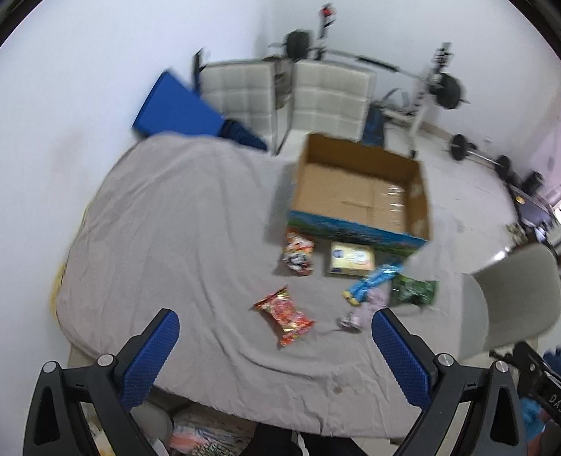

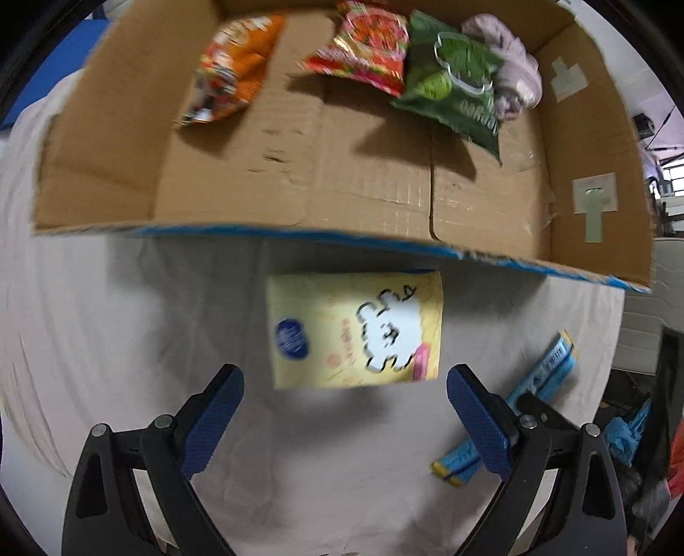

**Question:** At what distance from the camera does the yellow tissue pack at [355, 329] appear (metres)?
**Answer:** approx. 0.120 m

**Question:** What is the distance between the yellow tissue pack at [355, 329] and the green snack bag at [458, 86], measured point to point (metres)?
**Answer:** approx. 0.149 m

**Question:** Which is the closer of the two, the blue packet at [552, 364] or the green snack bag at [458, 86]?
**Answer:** the green snack bag

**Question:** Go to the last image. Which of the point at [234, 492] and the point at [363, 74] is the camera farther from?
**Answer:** the point at [234, 492]

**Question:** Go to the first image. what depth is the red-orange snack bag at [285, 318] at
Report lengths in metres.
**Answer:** approx. 0.470 m

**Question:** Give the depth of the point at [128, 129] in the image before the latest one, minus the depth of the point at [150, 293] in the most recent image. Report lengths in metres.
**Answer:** 0.490 m

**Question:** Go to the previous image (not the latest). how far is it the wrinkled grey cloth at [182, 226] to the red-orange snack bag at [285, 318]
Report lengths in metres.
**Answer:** approx. 0.349 m

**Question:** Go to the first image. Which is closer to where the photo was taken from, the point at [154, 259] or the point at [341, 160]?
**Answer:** the point at [154, 259]

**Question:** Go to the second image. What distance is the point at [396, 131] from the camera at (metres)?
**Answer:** approx. 0.147 m

